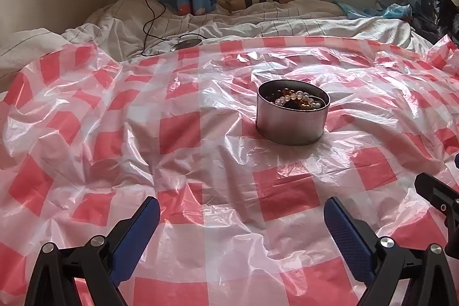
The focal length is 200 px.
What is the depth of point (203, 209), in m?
0.186
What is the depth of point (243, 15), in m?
0.759
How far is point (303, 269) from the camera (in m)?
0.135
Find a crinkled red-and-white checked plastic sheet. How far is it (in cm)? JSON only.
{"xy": [183, 290], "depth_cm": 11.9}
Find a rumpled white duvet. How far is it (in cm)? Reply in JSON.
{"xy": [116, 25], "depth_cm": 51.5}
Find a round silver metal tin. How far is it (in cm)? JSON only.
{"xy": [292, 115], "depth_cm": 22.8}
